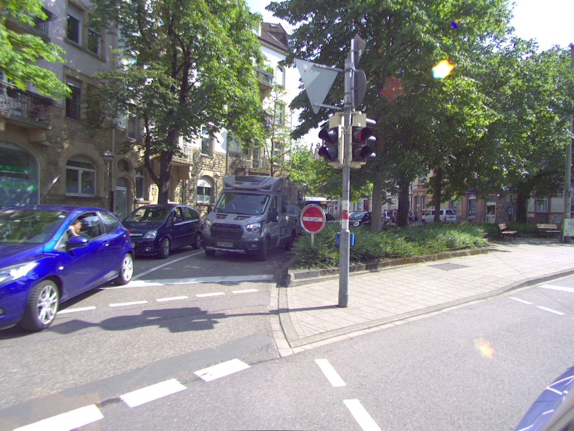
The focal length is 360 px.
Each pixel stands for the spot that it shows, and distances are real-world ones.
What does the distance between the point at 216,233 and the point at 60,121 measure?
1134 centimetres

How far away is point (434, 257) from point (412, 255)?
2.86 ft

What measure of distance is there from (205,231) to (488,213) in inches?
1660

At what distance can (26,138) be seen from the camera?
568 inches

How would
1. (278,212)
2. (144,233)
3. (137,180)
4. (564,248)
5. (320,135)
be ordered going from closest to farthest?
1. (320,135)
2. (144,233)
3. (278,212)
4. (564,248)
5. (137,180)

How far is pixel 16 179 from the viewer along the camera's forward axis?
46.1ft

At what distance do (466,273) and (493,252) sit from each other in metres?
4.64

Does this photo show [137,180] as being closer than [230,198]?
No

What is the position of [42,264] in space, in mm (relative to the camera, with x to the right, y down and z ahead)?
(-2890, 559, 4101)

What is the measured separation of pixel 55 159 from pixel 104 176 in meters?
3.01

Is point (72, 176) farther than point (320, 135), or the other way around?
point (72, 176)

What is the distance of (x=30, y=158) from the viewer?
1528cm

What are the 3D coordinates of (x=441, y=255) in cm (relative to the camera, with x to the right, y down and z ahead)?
(459, 115, 1084)

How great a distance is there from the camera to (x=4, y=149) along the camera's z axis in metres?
14.8

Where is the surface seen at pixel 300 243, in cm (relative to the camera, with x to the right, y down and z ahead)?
(29, 60, 805)

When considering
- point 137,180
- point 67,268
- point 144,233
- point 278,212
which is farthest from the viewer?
point 137,180

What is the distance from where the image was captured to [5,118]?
12925 mm

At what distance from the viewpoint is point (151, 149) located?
18.1 metres

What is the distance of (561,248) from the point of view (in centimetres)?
1526

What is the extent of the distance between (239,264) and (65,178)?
11.8 m

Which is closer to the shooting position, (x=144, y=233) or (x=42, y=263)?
(x=42, y=263)

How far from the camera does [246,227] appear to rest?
10.1m

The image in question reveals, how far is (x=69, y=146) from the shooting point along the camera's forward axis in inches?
653
